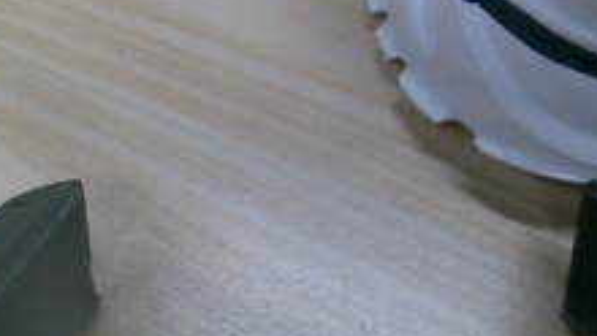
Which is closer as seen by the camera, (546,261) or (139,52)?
(546,261)

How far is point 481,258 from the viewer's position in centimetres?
10.7

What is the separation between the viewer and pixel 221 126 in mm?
119

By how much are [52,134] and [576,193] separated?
0.103m

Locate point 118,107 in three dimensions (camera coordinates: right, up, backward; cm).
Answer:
(-3.7, 1.3, -12.1)

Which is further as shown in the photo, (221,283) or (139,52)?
(139,52)

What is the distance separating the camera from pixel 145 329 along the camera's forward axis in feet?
0.327

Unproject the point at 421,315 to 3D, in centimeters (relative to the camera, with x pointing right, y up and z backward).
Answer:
(2.1, -2.5, -10.2)

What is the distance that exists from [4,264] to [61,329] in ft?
0.062

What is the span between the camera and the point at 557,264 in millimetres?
106

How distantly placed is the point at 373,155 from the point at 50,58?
0.239 ft

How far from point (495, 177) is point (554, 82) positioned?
26 millimetres

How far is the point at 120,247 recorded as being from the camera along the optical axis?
0.107 metres

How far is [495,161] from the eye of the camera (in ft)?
0.381

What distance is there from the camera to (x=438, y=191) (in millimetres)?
113

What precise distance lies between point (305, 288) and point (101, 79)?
2.45 inches

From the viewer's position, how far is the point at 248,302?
102mm

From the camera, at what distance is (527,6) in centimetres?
9.1

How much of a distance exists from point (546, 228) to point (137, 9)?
98 millimetres

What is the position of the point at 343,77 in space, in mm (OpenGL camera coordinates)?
(9, 19, -125)
